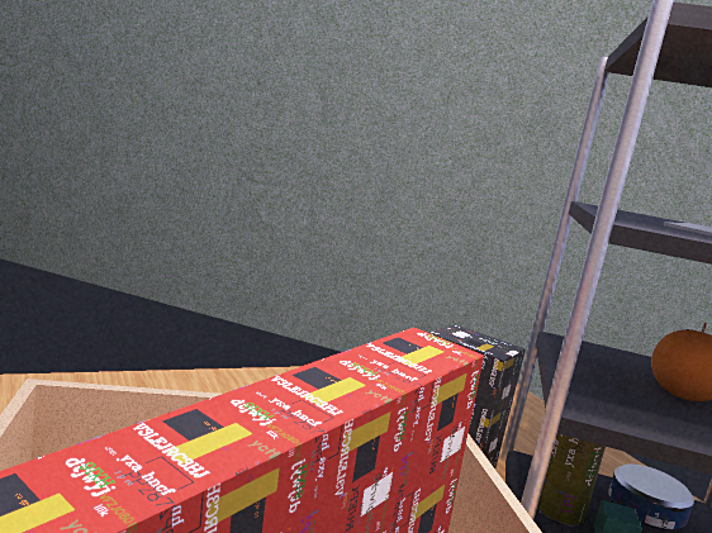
Prompt: what is distance between the can at (651, 496) and the cube at (617, 528)
Measure in centimetres. Number only.
Response: 8.5

Prompt: Looking at this photo, what's the depth of the cube at (617, 528)? Measure in centimetres. Number only.
Response: 62.3

Prompt: From the camera's point of view, which is nearer: the can at (651, 496) or the spot at pixel (610, 458)?
Response: can at (651, 496)

Prompt: Need to know the nearer one: the spot at pixel (532, 179) or the spot at pixel (18, 458).
Response: spot at pixel (18, 458)

